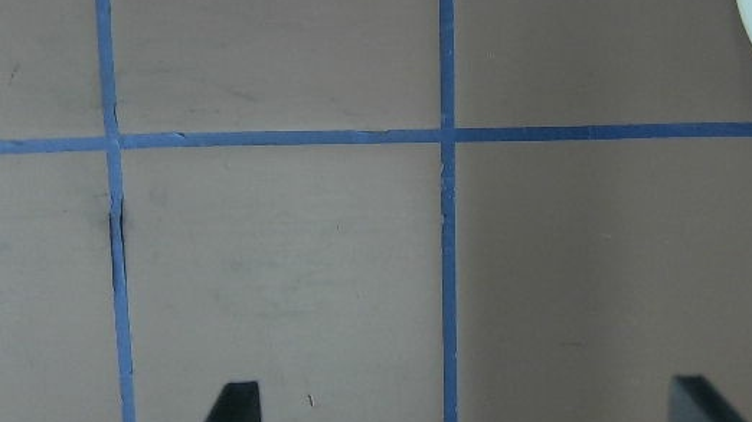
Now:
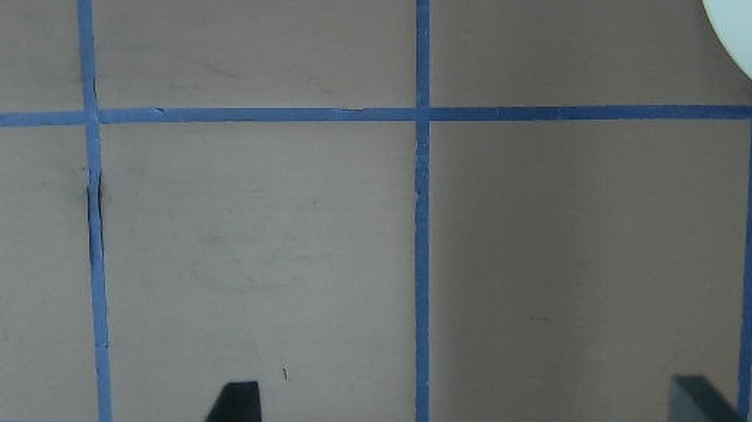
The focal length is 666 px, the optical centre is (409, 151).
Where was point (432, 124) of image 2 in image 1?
[458, 146]
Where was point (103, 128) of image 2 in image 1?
[124, 154]
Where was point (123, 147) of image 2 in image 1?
[144, 172]
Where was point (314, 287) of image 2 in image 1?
[339, 312]
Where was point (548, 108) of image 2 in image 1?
[577, 128]
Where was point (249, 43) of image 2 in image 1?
[270, 66]
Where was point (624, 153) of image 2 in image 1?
[658, 173]
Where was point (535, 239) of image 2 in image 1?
[565, 263]
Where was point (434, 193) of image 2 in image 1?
[460, 216]
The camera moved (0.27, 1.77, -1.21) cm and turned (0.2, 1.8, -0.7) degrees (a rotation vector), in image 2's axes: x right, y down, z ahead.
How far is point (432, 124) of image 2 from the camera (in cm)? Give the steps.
Same point in image 1: (458, 146)
Lens distortion: small
Corrected for the turn = (458, 146) rotated by (-0.2, -1.8, 0.7) degrees = (437, 149)
Shift in y = 149 - 124 = 25 px
Pixels from centre = 149 - 151 = -2 px
Depth = (focal length × move down - pixels from centre × move ahead) / shift = (666 × 1.77 - (-2) × (-1.21)) / 25 = (1178.82 - 2.42) / 25 = 1176.4 / 25 = 47.1 cm
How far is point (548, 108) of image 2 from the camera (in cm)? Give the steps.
Same point in image 1: (577, 128)
Lens distortion: small
Corrected for the turn = (577, 128) rotated by (-0.2, -1.8, 0.7) degrees = (555, 132)
Shift in y = 132 - 108 = 24 px
Pixels from centre = 132 - 151 = -19 px
Depth = (focal length × move down - pixels from centre × move ahead) / shift = (666 × 1.77 - (-19) × (-1.21)) / 24 = (1178.82 - 22.99) / 24 = 1155.83 / 24 = 48.2 cm
